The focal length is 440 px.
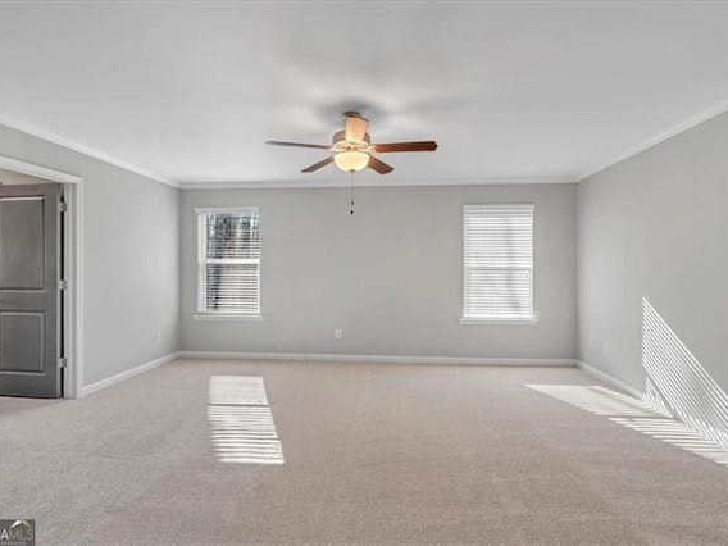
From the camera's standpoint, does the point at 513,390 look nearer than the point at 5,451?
No

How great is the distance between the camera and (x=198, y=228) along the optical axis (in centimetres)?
635

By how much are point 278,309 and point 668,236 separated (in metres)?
4.61

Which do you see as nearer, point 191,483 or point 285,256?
point 191,483

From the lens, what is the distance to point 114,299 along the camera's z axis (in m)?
4.95

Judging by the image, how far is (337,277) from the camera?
6157 mm

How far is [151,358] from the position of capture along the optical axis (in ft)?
18.6

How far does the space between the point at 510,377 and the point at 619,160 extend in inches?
106

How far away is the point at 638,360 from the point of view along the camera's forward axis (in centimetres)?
440

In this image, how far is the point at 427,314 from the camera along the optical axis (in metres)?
6.04

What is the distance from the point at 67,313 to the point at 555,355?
5731 mm

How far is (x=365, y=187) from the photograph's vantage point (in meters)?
6.09

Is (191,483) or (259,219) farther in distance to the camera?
(259,219)

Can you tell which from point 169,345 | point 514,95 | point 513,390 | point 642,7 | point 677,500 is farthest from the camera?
point 169,345

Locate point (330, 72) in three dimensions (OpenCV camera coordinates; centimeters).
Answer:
(-21, -122, 268)

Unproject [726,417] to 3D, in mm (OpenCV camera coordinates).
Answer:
(2617, 1042, 3185)

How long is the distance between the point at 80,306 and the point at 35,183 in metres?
1.33

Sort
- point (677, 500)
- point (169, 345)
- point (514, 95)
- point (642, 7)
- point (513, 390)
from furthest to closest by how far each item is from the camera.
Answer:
point (169, 345)
point (513, 390)
point (514, 95)
point (677, 500)
point (642, 7)

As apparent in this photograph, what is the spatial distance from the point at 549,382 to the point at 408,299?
2.03 meters

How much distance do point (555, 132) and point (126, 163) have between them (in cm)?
457

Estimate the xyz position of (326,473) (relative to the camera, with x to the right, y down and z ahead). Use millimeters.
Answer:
(-235, 1249, 2753)

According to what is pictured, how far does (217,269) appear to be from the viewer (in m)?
6.40

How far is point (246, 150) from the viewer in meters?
4.50
